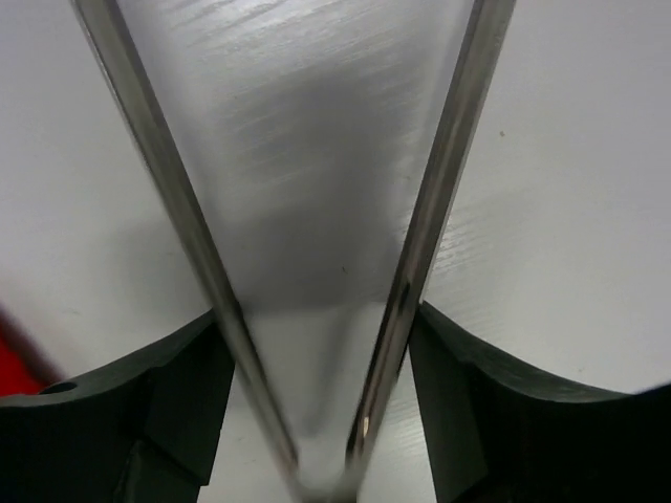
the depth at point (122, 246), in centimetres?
It's 14.0 cm away.
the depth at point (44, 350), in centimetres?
It's 15.3 cm away.
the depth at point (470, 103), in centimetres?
It's 12.8 cm away.
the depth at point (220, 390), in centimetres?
It's 12.4 cm away.
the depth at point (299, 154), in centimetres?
It's 13.2 cm away.
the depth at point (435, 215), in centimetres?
It's 14.4 cm away.
